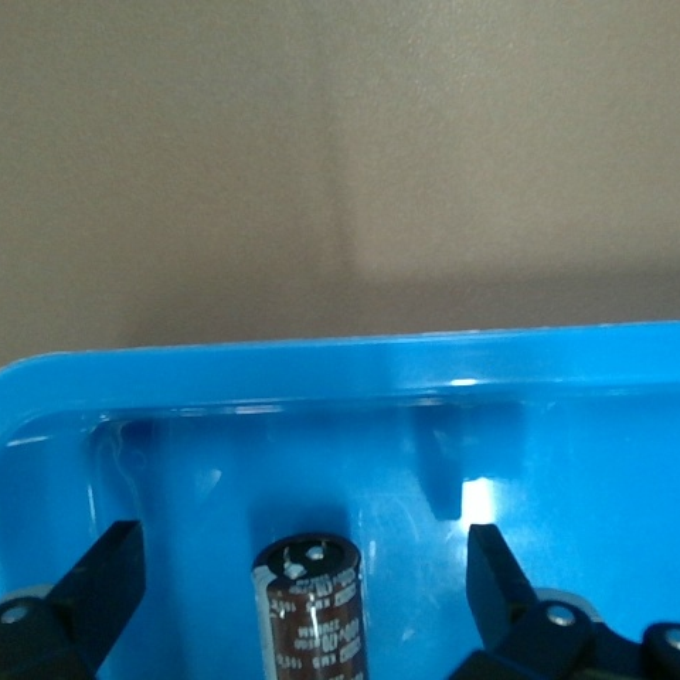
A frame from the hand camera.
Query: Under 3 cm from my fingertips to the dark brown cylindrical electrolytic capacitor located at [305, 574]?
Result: Yes
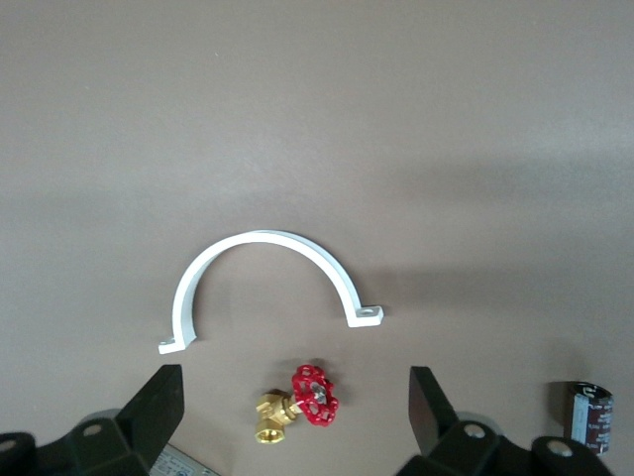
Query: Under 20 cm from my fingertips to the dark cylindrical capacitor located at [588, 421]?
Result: No
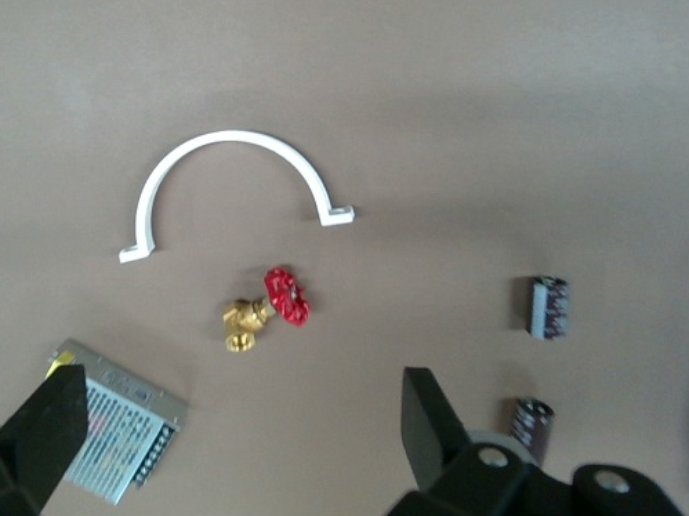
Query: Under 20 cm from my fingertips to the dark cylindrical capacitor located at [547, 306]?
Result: No
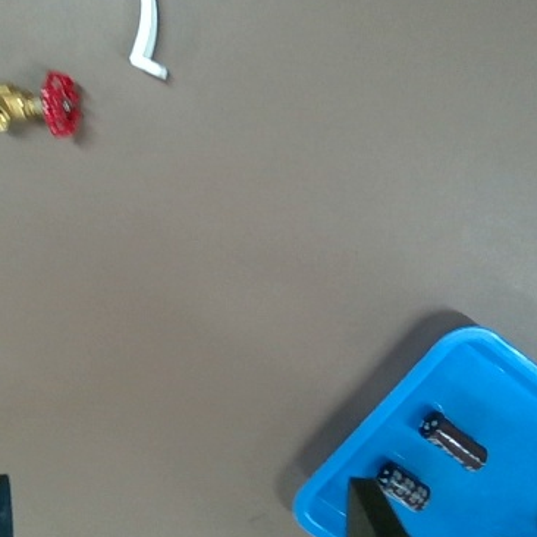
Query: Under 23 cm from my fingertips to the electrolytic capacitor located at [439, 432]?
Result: No
